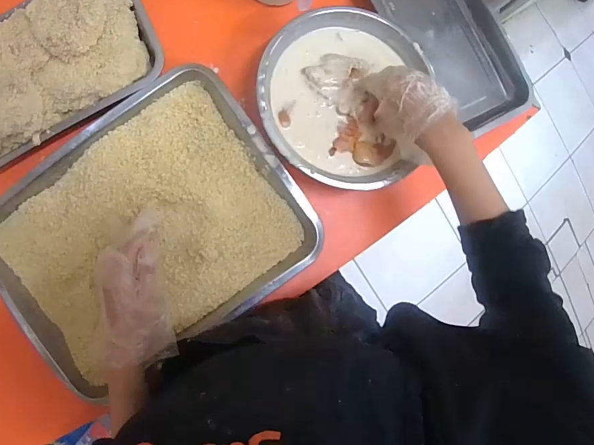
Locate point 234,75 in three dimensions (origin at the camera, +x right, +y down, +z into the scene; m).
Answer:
(-0.087, -0.201, 0.538)

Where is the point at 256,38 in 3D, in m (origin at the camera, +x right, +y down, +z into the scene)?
(-0.057, -0.255, 0.535)

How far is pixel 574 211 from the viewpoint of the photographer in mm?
1639

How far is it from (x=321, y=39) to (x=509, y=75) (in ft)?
1.07

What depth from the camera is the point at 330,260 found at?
0.56 meters

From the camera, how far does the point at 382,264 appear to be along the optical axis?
4.798 feet

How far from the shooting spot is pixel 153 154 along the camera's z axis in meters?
0.48

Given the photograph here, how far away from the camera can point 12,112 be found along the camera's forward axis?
39.0 centimetres

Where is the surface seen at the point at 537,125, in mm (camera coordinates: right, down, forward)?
(1068, -405, 1571)

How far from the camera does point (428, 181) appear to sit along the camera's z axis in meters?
0.58

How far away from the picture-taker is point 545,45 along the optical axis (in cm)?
161.5

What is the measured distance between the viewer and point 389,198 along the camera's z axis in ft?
1.83

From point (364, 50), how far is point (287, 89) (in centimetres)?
12.3

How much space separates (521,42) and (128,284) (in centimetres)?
189.7

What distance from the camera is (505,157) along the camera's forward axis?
5.109 feet

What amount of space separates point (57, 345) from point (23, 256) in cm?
12.3
